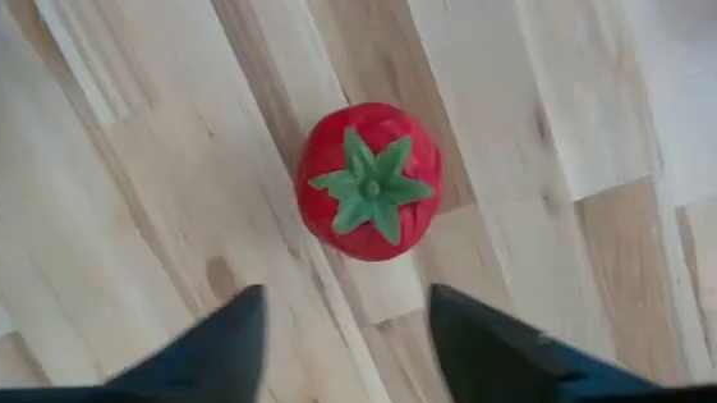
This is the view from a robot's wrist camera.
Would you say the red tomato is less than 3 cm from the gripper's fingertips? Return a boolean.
False
